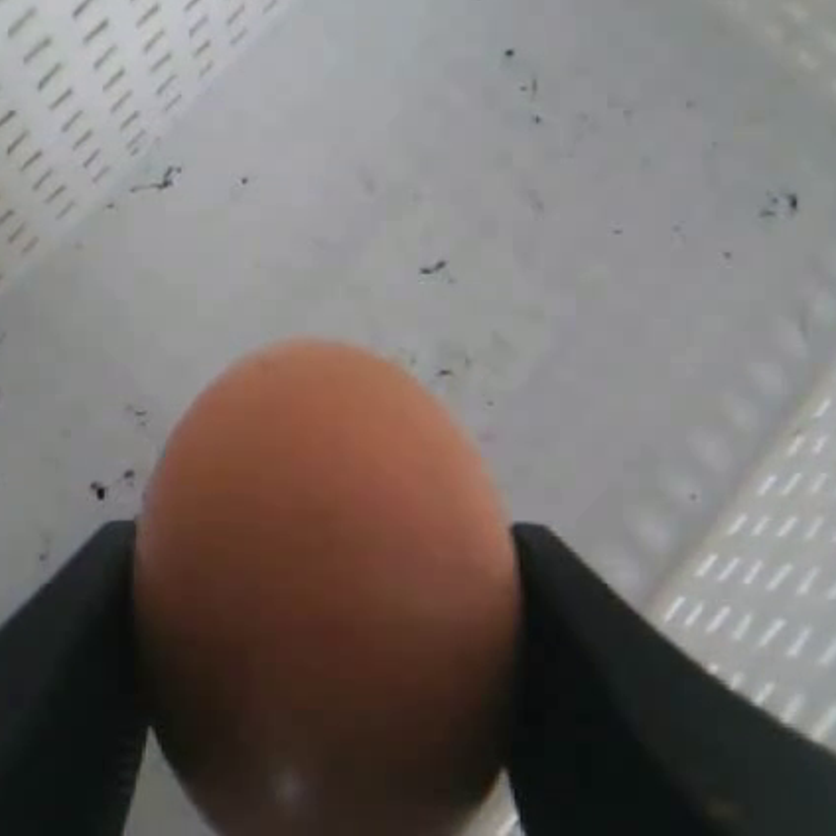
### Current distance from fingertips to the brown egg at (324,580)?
The brown egg at (324,580) is 2.9 centimeters away.

